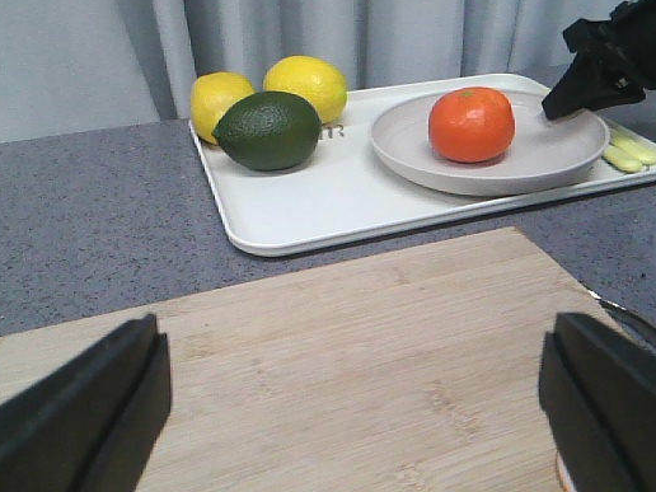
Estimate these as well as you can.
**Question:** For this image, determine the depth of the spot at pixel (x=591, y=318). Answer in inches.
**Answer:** about 3.9 in

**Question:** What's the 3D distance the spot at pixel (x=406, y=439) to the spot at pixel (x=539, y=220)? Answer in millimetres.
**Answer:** about 239 mm

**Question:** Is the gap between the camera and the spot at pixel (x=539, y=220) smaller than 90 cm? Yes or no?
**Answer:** yes

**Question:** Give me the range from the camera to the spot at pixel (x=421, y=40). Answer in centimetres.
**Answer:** about 69.0 cm

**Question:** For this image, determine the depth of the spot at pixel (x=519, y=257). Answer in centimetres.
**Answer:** about 39.2 cm

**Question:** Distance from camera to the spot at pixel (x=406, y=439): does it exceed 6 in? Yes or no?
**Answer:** yes

